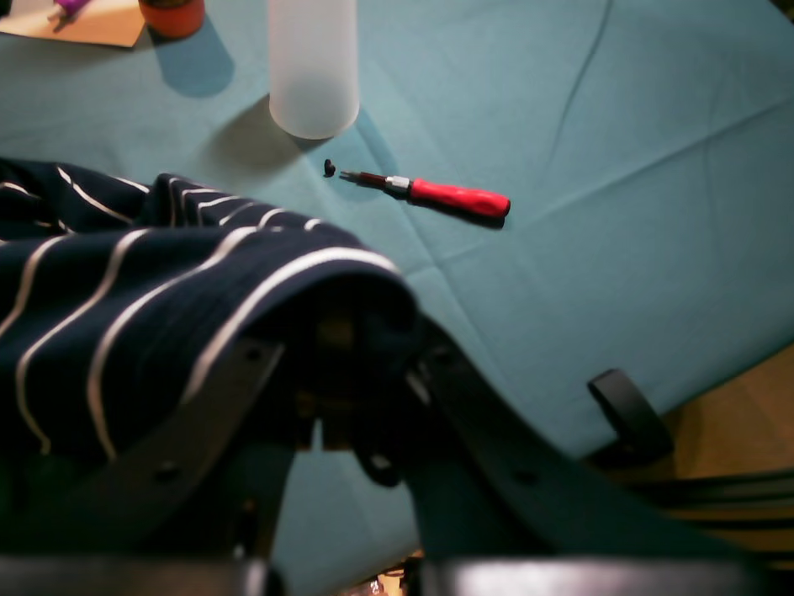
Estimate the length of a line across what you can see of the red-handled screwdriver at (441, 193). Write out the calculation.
Real size ≈ 14.0 cm
Edge pixels: (347, 171), (509, 209)
Apparent size = √((509 - 347)² + (209 - 171)²) = 166 px
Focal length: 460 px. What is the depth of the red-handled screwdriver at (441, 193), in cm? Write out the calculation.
Depth = focal length · real size / apparent size = 460 · 14.0 / 166 = 38.8 cm
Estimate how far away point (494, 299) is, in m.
0.358
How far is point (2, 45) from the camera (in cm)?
43.6
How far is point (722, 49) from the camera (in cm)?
47.1
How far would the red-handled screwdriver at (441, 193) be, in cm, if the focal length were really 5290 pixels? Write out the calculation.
Depth = focal length · real size / apparent size = 5290 · 14.0 / 166 = 446.1 cm
